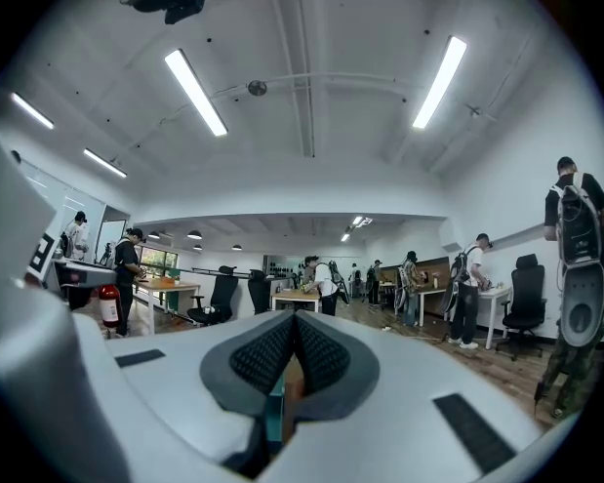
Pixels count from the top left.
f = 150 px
[request] whats closer to the camera pixel <275, 231> or pixel <368, 137>
[reply] pixel <368, 137>
[request] Hey, which is nearer the camera, pixel <181, 159> or pixel <225, 259>?
[reply] pixel <181, 159>
[request] In three-dimensional space, how far apart are pixel <424, 249> and pixel <181, 159> in feet? Roughly is fine. Digits only.
[reply] 22
[request] Which is the closer of the two, pixel <424, 249> or pixel <230, 109>?
[reply] pixel <230, 109>
[request] Looking at this photo, what's the depth of pixel <393, 242> in feet? Roughly is fine. Digits only.
[reply] 16
[request] Pixel <225, 259> to pixel <368, 137>, how far in feet? Roughly is fine. Digits only.
[reply] 20
[request] How far is pixel <275, 231> from pixel <393, 242> in feet? Roughly is fine. Digits only.
[reply] 15
